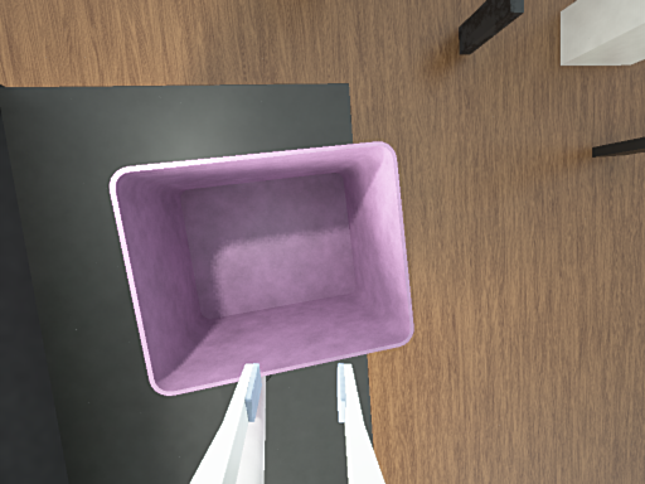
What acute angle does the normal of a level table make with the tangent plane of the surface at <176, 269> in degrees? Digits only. 0
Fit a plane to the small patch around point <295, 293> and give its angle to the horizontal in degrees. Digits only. 0
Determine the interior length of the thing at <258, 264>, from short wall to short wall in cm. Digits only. 37.4
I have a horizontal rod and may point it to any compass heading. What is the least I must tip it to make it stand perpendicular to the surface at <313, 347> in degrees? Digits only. 0
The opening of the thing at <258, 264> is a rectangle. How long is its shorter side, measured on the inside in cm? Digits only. 29.9
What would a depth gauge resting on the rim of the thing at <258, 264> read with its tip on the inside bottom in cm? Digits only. 30.1
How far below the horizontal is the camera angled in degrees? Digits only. 79
